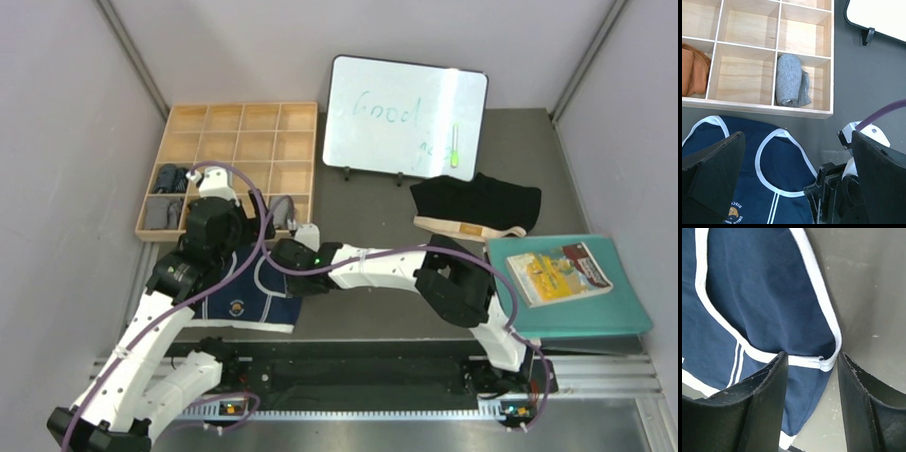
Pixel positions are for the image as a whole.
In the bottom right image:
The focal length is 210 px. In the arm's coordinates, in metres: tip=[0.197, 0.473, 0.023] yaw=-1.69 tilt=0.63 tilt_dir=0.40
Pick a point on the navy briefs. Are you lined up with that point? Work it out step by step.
Navy briefs: pixel (754, 304)
Where the gripper would land if it went straight down: (814, 352)
Gap right in the picture ~ -0.045 m
Gap up in the picture ~ 0.034 m
Picture right, in the arm's axes = (cos(yaw), sin(yaw)) = (cos(-1.69), sin(-1.69)) = (-0.119, -0.993)
Picture up, in the arm's axes = (-sin(yaw), cos(yaw)) = (0.993, -0.119)
Move = gap right * picture right + gap up * picture up = -0.045 * (-0.119, -0.993) + 0.034 * (0.993, -0.119) = (0.039, 0.041) m
Target = tip + move = (0.197, 0.473) + (0.039, 0.041) = (0.236, 0.514) m
Length of the move = sqrt(0.039**2 + 0.041**2) = 0.057 m
Lined up (within 0.02 m)? 0.057 >= 0.02, so no
